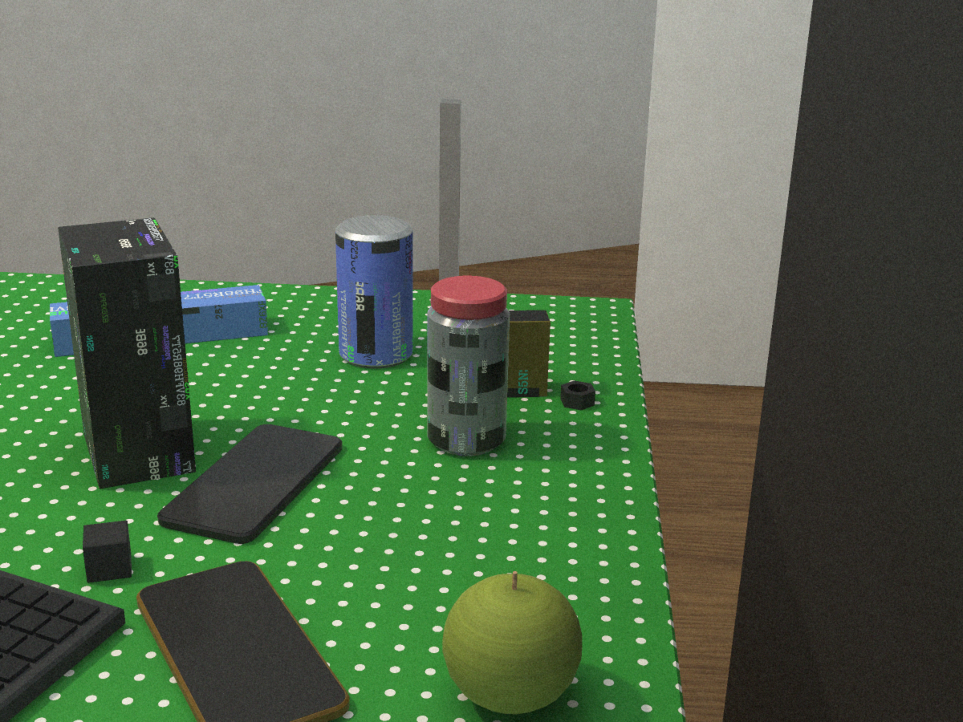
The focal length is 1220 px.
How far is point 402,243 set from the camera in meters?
1.031

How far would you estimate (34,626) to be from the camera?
0.693 m

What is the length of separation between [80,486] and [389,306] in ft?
0.993

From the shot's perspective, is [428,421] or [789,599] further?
[789,599]

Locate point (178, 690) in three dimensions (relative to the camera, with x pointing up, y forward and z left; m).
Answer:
(-0.181, 0.671, 0.167)

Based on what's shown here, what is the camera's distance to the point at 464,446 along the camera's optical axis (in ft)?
3.004

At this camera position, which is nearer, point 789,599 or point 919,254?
point 919,254

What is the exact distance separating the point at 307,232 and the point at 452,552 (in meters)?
2.991

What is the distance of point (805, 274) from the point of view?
1.101 meters

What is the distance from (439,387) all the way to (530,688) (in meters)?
0.320

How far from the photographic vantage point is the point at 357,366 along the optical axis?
1072 mm

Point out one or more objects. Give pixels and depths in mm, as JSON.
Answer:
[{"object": "jar", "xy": [467, 365], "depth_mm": 888}, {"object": "can", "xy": [375, 290], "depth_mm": 1036}]

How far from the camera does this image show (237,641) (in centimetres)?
69.9

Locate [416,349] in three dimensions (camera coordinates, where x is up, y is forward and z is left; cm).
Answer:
(1.1, 111.0, 6.0)

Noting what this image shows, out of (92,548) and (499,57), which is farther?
(499,57)

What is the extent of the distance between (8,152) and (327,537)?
9.197 ft

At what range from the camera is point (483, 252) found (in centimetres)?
397.7

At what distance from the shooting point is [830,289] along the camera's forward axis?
3.271 feet
